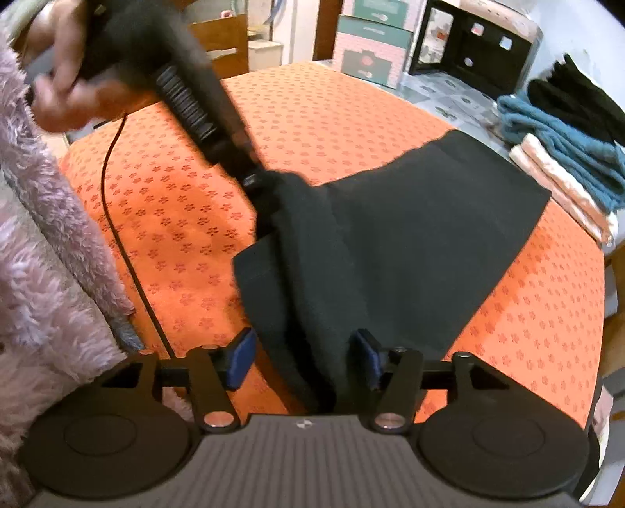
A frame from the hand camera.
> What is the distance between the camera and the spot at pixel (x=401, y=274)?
224 millimetres.
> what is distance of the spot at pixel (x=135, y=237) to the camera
253 millimetres.
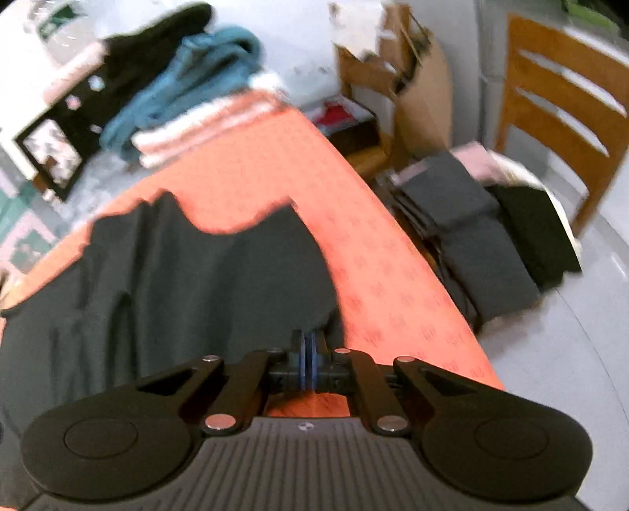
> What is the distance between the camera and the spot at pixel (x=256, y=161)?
350 millimetres.
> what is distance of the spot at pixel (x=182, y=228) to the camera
290 millimetres.
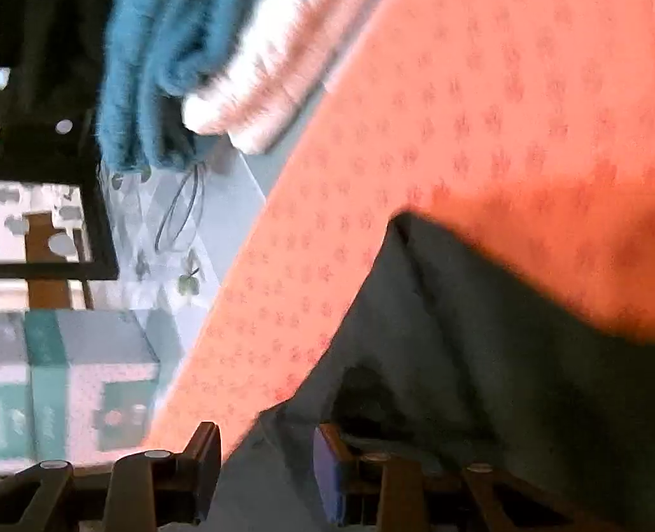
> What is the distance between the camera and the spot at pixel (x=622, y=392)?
143 millimetres.
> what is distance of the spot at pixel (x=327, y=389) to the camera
232 millimetres.
